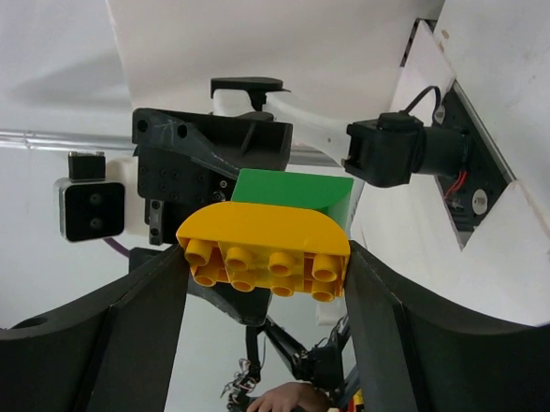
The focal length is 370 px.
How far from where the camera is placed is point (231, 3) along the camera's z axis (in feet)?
2.025

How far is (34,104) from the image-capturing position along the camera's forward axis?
77.9 centimetres

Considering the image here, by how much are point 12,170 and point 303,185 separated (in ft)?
3.005

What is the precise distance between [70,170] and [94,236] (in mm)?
49

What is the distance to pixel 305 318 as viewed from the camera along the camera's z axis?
1.297 meters

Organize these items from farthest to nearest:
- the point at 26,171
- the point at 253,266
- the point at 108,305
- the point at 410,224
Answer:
the point at 26,171
the point at 410,224
the point at 253,266
the point at 108,305

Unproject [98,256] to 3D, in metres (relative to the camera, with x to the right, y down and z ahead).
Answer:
(-0.520, 0.149, 1.093)

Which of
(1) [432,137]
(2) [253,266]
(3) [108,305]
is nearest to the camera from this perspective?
(3) [108,305]

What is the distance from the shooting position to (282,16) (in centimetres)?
64.5

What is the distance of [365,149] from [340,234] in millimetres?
333

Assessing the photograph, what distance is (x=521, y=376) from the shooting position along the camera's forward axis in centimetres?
4.5

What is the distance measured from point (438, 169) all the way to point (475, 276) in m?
0.136

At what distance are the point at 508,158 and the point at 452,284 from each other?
188 mm

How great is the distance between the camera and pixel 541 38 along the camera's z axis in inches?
13.53

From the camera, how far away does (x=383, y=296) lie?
91 mm

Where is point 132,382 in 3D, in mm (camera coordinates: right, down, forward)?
(-35, 44, 91)

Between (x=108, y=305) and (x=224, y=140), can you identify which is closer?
(x=108, y=305)

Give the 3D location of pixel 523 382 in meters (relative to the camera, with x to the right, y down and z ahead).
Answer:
(0.030, 0.022, 0.044)

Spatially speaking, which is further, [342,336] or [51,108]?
[342,336]

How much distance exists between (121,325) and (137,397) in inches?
0.91

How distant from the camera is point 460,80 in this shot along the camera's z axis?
19.26 inches

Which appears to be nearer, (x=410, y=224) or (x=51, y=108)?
(x=410, y=224)

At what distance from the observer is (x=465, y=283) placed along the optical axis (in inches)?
17.93
